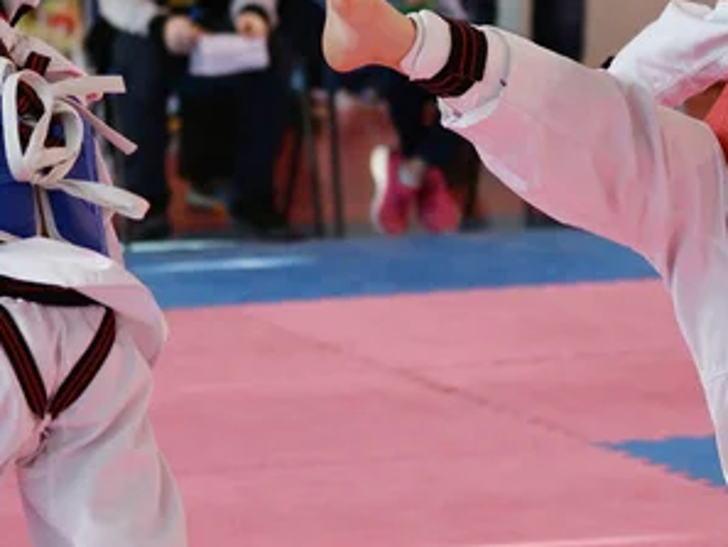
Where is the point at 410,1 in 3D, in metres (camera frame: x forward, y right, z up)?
(15.45, 0.17, 1.02)

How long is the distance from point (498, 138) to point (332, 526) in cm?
298

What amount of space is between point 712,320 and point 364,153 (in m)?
14.0

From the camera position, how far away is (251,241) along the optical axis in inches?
622

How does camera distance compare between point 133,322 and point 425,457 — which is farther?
point 425,457

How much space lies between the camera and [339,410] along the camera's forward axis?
10.9m

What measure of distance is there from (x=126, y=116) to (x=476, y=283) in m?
1.75

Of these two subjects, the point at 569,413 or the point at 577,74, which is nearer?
the point at 577,74

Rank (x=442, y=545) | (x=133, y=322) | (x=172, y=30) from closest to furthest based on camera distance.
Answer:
(x=133, y=322), (x=442, y=545), (x=172, y=30)

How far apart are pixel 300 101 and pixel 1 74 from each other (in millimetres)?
10410

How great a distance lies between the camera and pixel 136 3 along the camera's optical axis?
1511cm

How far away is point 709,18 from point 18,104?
55.8 inches

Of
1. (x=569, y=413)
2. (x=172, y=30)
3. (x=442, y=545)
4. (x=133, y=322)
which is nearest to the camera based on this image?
(x=133, y=322)

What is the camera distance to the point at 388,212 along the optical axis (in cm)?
1595

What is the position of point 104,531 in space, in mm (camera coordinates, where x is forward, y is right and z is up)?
(5536, -348, -345)

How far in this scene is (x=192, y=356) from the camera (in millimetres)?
12116

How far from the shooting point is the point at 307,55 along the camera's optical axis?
645 inches

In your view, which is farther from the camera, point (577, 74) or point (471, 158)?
point (471, 158)

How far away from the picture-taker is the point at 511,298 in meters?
13.6

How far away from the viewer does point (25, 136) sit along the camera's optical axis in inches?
226

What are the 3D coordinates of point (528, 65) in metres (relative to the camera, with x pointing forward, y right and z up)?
(5.95, 0.24, 0.30)

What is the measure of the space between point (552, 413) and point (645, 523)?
1.95 metres

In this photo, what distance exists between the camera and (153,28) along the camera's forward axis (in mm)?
15119
